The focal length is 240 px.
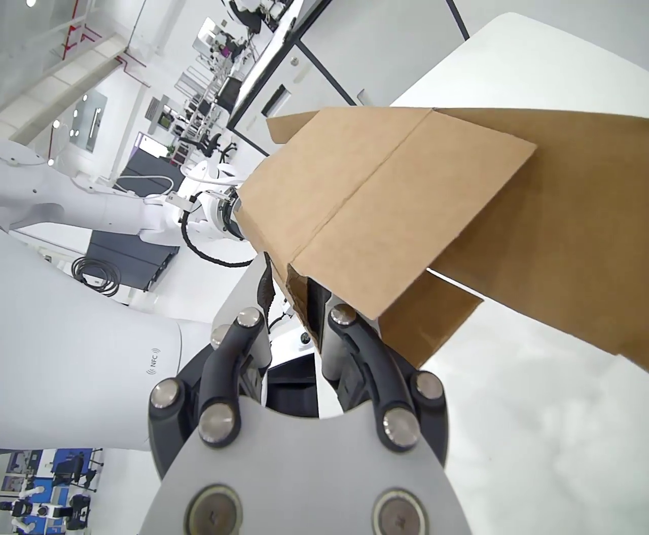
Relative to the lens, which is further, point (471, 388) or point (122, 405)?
point (122, 405)

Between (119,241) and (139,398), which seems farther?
(119,241)

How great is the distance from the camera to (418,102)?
0.482 meters

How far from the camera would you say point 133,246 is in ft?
13.261

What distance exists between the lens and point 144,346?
0.365 metres

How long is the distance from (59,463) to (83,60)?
685.4cm

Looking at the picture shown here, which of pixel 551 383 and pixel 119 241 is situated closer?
pixel 551 383

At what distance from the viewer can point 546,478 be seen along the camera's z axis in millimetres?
187

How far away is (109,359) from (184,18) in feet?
21.543

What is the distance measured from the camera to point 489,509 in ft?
0.680

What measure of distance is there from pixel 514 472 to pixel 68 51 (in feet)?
24.159

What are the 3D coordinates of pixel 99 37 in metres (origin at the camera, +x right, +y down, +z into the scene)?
(-4.206, -4.540, 4.221)

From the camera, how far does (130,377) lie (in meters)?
0.338

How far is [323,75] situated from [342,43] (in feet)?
0.317

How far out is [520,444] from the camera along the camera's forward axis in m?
0.210

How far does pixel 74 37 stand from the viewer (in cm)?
391.1

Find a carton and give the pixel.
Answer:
[380, 193]

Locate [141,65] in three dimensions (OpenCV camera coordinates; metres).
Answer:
(-3.588, -4.219, 4.719)
